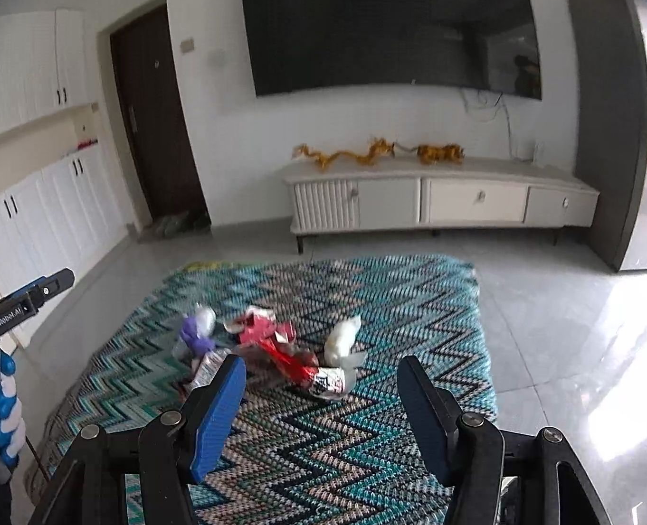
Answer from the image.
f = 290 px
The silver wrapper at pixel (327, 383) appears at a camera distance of 0.29 m.
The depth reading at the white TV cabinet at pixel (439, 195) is 1.29 m.
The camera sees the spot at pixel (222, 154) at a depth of 1.55 m.
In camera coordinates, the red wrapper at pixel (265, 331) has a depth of 0.36 m.
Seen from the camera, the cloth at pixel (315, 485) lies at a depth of 0.21 m.
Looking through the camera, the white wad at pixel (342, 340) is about 0.33 m away.
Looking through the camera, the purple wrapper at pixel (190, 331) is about 0.35 m away.
